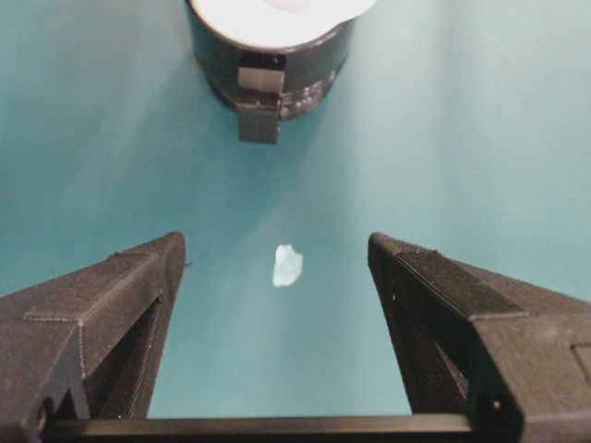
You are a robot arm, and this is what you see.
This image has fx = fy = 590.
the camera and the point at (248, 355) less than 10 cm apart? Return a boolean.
False
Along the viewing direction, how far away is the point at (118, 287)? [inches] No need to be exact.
Approx. 4 in
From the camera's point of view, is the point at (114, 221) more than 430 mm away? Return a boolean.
False
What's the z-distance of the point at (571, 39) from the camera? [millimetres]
Approx. 284 mm
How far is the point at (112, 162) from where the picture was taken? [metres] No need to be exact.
Approx. 0.26 m
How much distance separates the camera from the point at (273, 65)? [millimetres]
Approx. 201 mm
